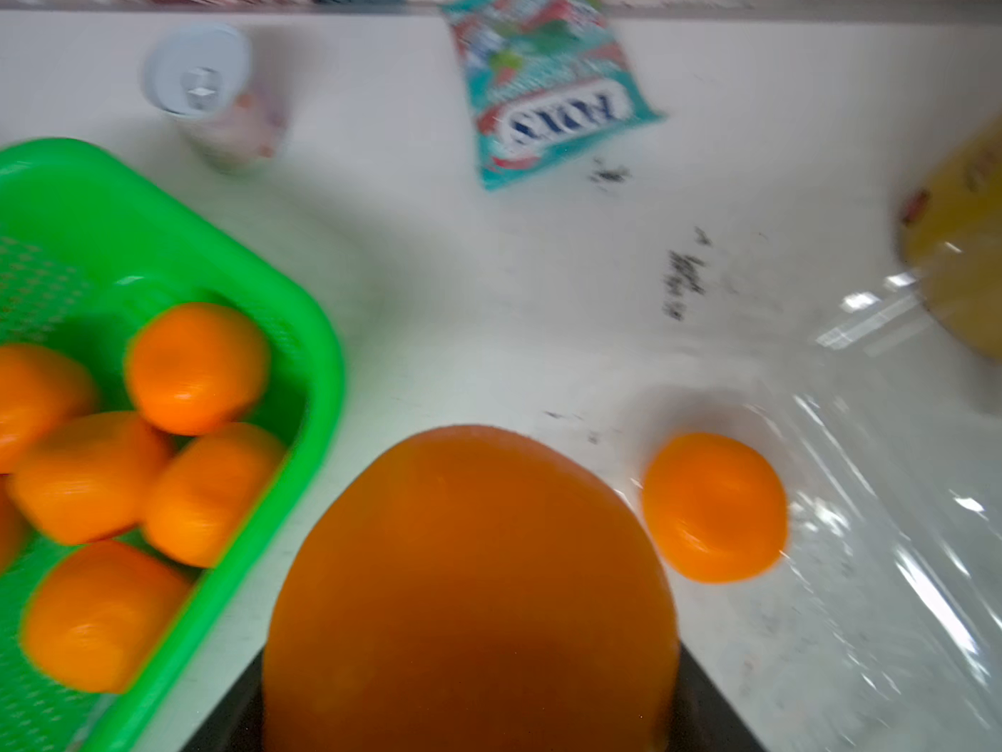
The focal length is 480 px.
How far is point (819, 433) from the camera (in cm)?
30.4
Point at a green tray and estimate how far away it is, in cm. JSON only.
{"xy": [50, 251], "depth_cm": 30.9}
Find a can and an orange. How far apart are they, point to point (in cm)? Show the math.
Can: at (202, 85), depth ≈ 32.5 cm
Orange: at (103, 608), depth ≈ 22.8 cm
Difference across the image ≈ 28.4 cm
Depth difference = 32.5 - 22.8 = 9.7 cm
Straight-line distance = √(difference across the image² + depth difference²) = √(28.4² + 9.7²) = 30.0 cm
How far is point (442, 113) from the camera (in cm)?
38.1
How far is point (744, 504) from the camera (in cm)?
24.4
